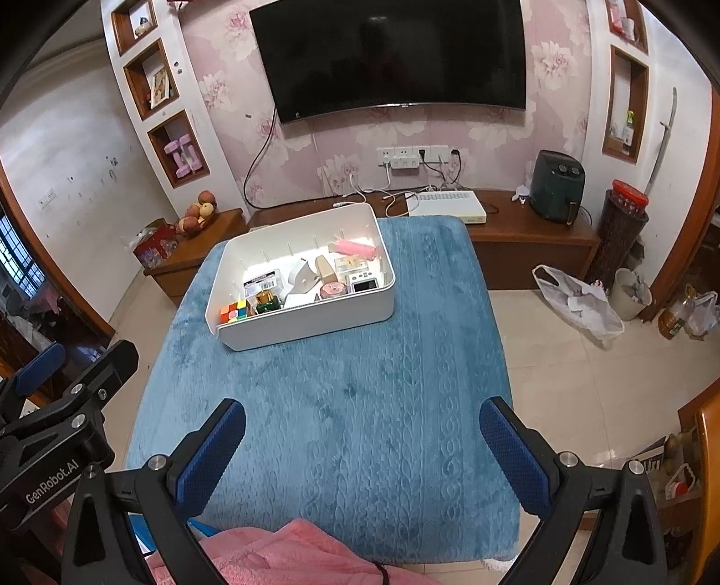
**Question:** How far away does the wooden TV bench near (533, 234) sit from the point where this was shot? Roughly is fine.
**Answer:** 98 cm.

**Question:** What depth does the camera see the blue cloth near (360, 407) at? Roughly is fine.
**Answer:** 36 cm.

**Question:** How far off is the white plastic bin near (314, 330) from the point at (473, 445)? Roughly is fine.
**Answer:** 29 cm.

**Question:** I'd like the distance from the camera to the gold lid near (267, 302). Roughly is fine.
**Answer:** 48 cm.

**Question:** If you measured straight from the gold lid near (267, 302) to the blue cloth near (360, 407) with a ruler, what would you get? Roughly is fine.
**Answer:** 24 cm.

